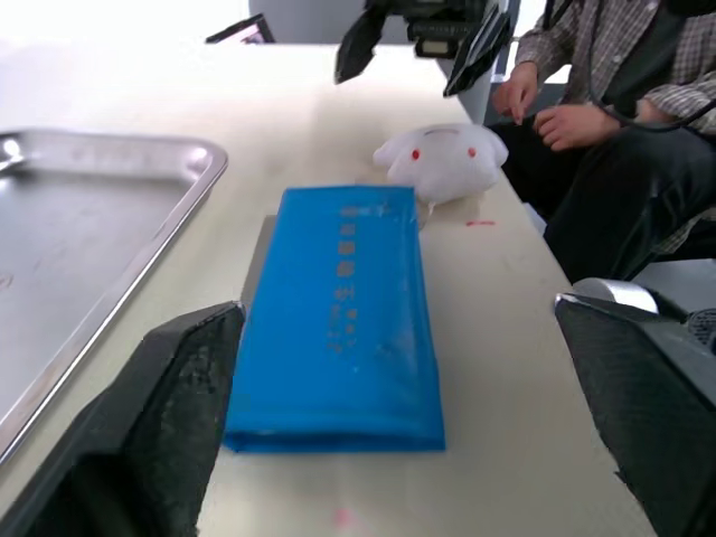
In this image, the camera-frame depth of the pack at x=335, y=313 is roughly 19.9 cm.
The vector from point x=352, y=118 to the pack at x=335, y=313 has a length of 29.1 cm.
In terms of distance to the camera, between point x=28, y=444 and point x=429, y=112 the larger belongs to point x=429, y=112.
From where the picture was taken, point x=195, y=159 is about 33.7 cm away.
